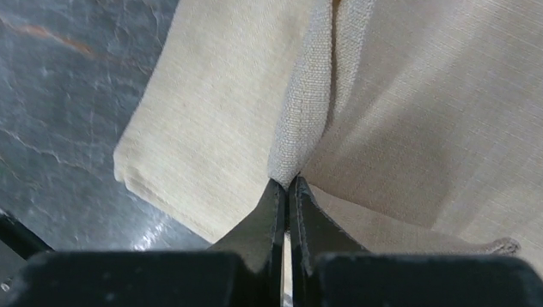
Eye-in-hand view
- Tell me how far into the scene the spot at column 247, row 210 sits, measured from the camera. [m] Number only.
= 0.232
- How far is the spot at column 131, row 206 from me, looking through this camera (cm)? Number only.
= 26.2
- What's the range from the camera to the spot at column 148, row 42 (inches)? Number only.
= 8.4
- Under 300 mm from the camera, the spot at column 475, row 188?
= Yes.
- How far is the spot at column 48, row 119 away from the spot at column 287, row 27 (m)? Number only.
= 0.180
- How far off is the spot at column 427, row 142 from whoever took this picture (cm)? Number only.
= 17.2
